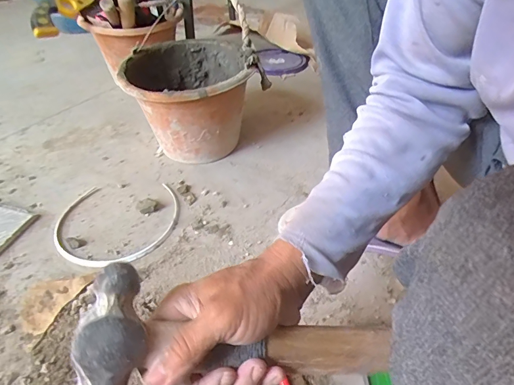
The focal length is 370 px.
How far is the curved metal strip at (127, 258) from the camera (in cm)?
60.9
